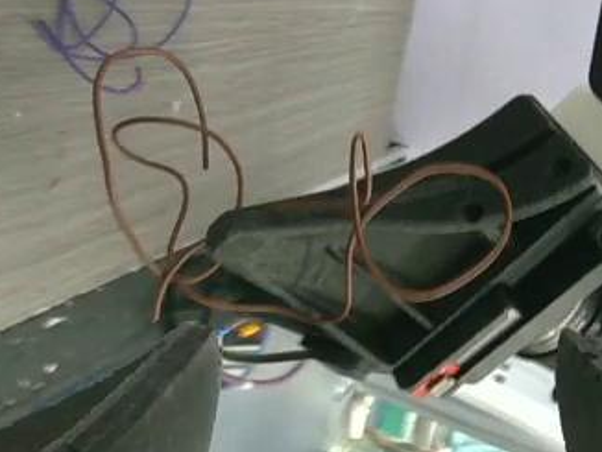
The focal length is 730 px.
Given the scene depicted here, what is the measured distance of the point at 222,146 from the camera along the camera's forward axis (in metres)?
0.490

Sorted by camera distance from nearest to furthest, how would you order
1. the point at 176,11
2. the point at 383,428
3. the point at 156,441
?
1. the point at 156,441
2. the point at 176,11
3. the point at 383,428

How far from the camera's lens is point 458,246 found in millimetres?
232

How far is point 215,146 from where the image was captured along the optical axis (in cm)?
48.5

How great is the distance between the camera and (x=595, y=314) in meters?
0.263

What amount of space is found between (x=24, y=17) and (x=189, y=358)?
24.8 centimetres

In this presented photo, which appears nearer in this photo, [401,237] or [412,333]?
[401,237]

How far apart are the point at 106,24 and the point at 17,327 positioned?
0.511 feet

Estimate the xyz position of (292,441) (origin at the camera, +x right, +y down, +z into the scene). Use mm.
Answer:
(-8, 232, 779)

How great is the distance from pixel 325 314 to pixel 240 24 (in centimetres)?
27.3

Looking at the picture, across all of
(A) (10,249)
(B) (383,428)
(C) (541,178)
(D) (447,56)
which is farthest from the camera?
(B) (383,428)

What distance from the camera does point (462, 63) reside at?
0.732 meters

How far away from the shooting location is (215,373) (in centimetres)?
14.8

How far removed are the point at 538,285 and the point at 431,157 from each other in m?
0.057

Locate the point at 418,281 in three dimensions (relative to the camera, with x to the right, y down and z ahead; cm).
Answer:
(4.0, 1.9, 24.3)

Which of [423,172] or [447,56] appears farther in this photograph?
[447,56]

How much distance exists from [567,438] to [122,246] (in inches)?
13.40

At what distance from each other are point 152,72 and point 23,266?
0.400 feet

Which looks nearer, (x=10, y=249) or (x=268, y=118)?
(x=10, y=249)

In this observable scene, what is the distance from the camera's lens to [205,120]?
45.7cm

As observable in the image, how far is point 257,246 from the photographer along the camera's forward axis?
224 millimetres

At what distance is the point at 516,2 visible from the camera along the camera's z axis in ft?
2.268

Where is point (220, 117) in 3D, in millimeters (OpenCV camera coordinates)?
(-50, -69, 478)
